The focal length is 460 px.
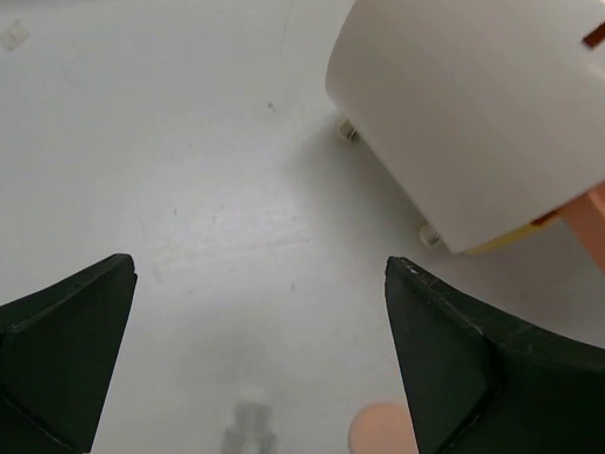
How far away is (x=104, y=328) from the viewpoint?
123 millimetres

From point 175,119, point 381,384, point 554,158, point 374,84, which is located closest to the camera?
point 554,158

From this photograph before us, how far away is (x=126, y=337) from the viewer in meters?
0.383

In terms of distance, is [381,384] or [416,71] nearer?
[416,71]

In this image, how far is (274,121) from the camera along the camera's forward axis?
44.6cm

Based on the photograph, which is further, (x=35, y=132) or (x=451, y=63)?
(x=35, y=132)

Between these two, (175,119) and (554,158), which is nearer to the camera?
(554,158)

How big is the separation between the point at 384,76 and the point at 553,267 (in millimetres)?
282

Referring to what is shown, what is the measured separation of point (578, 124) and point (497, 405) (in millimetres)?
199

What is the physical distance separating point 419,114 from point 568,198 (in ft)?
0.309

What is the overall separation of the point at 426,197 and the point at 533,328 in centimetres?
24.5

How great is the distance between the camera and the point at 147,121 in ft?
1.407

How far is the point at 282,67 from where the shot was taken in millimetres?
461

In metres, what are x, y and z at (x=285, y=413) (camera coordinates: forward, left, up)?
(0.388, 0.015, -0.157)

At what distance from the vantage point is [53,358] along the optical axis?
3.75 inches

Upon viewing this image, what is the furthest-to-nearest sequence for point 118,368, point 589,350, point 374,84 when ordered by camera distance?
point 118,368
point 374,84
point 589,350

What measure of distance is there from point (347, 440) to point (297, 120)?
293 mm

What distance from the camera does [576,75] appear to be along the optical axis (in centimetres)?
22.5

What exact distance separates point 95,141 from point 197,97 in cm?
10.7

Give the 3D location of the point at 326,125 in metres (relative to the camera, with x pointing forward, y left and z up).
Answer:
(0.453, -0.024, 0.100)

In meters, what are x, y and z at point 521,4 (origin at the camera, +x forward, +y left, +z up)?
(0.229, -0.109, 0.111)

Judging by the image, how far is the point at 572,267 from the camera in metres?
0.454

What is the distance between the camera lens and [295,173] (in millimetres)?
437
